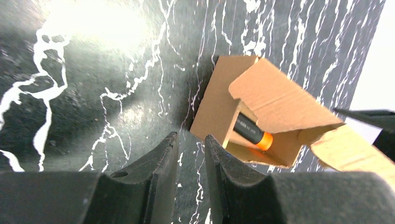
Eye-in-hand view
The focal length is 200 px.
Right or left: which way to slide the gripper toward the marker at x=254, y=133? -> right
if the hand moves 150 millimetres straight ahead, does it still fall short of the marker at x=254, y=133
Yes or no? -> No.
